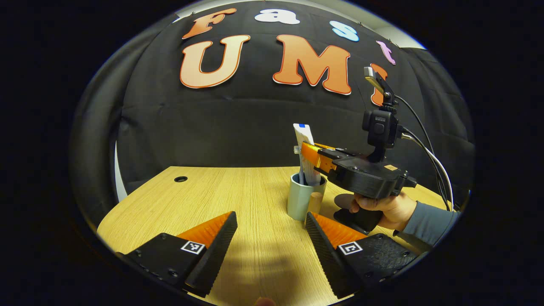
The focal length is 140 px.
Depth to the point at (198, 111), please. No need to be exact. About 0.49 meters from the camera.
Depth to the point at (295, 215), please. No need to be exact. About 0.29 meters from the camera.
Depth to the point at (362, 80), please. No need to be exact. About 0.48 meters from the camera.
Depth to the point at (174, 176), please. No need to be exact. About 0.47 meters from the camera.
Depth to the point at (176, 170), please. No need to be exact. About 0.53 meters from the camera.
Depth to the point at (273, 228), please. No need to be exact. About 0.26 meters from the camera.
